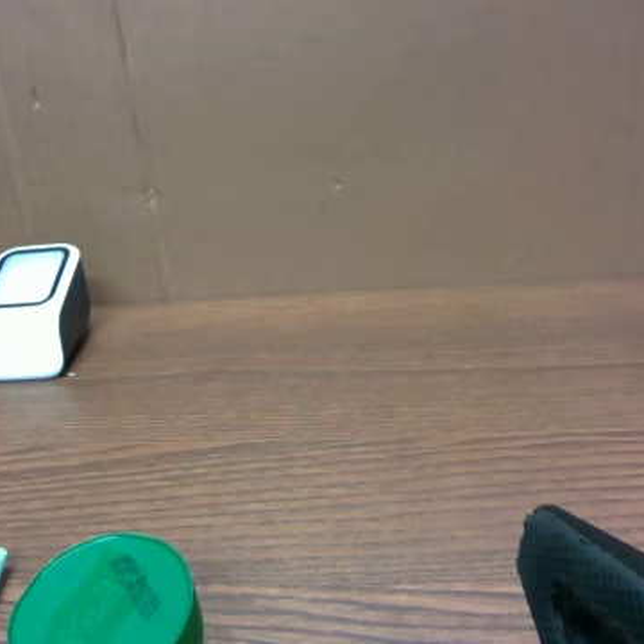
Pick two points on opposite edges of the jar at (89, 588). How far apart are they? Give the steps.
Real size ≈ 6.2 cm
Endpoints: (27, 588), (194, 588)
Size in pixels = 194 - 27 = 167 px
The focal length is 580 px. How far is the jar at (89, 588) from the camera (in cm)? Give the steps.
Distance from the camera = focal length · real size / size in pixels = 580 · 6.2 / 167 = 21.5 cm
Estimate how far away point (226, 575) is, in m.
0.308
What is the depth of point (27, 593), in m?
0.212
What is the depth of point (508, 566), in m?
0.294
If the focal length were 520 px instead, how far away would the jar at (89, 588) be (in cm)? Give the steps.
Distance from the camera = focal length · real size / size in pixels = 520 · 6.2 / 167 = 19.3 cm
